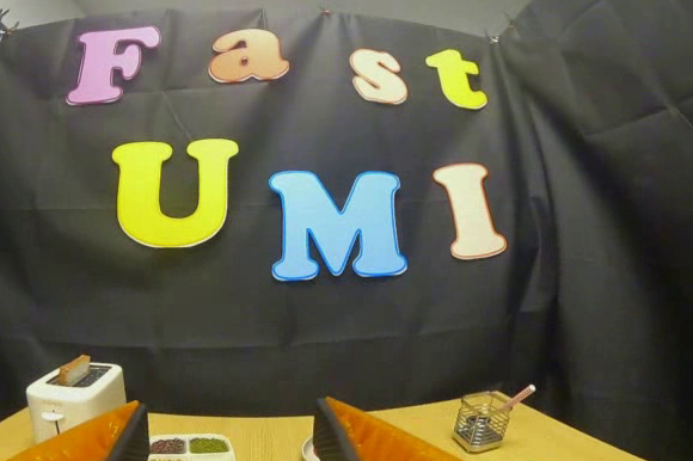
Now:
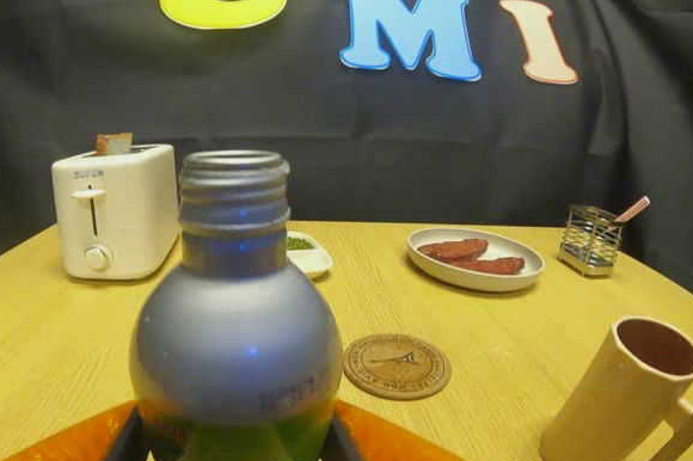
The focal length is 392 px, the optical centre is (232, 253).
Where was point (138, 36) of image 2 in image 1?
[99, 245]
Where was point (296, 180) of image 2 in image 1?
[230, 386]
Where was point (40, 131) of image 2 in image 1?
[18, 324]
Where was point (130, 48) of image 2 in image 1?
[94, 258]
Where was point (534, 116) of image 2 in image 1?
[458, 297]
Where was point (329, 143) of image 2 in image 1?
[259, 352]
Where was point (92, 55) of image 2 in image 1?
[62, 261]
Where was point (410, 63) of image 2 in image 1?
[337, 269]
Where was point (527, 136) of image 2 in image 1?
[453, 314]
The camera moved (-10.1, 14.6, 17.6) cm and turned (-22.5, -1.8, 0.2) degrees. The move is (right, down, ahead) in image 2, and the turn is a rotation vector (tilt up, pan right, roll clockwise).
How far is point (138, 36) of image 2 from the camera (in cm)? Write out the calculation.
Match in image 1: (99, 245)
Lens distortion: too large to triangulate
Estimated depth: about 67.1 cm
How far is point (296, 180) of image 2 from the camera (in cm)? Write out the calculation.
Match in image 1: (230, 386)
Lens distortion: too large to triangulate
Estimated depth: about 75.6 cm
